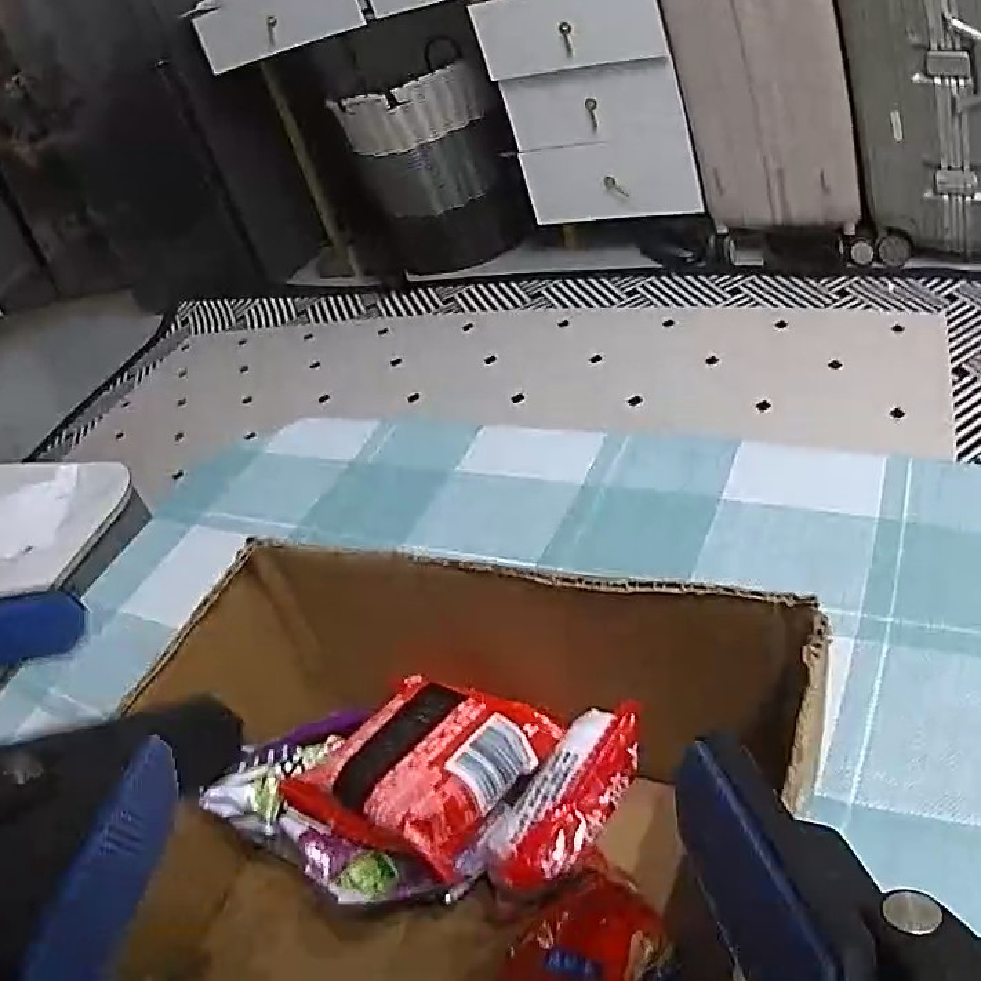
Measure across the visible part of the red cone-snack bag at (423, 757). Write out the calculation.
Actual span ≈ 5.6 cm
Opposite edges: (361, 842), (471, 693)
Span in pixels = √((471 − 361)² + (842 − 693)²) = 185 px
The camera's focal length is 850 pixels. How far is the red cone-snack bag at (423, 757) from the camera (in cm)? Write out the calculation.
Distance = focal length × actual span ÷ span in pixels = 850 × 5.6 ÷ 185 = 25.7 cm
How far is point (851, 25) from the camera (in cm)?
108.6
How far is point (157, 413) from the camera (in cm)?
179.4
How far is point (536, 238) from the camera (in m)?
1.822
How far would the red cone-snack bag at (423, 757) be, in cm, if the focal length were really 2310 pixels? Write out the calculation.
Distance = focal length × actual span ÷ span in pixels = 2310 × 5.6 ÷ 185 = 69.9 cm
